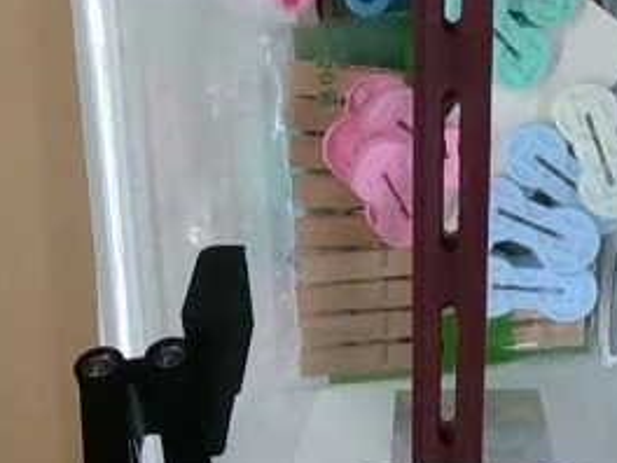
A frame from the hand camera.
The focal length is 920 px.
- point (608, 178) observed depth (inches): 13.5
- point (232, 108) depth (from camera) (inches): 14.8
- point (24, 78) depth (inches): 17.7
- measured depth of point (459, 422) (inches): 9.4
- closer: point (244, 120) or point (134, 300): point (134, 300)
